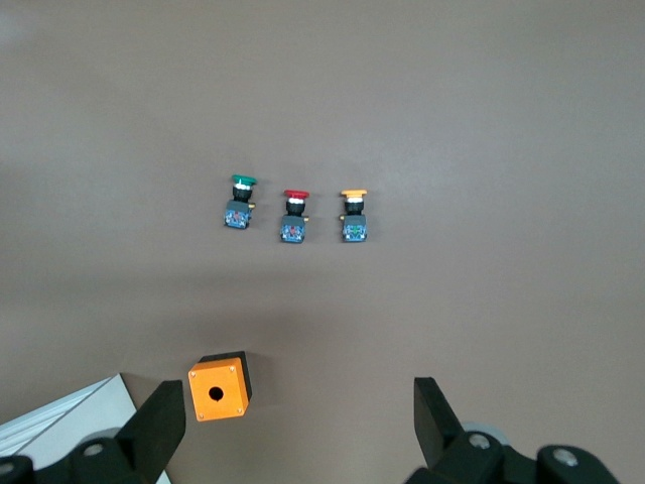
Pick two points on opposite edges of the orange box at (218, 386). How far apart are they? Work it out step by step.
Physical size ≈ 8.5 cm
Opposite edges: (191, 391), (249, 381)
Apparent size = √((249 - 191)² + (391 - 381)²) = 59 px
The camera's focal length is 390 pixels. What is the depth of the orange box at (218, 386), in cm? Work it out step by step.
Distance = focal length × physical size / apparent size = 390 × 8.5 / 59 = 56.2 cm
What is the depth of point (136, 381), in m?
0.636
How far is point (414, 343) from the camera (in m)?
0.621
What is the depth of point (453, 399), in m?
0.628
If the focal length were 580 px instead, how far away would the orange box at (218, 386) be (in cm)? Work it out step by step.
Distance = focal length × physical size / apparent size = 580 × 8.5 / 59 = 83.6 cm
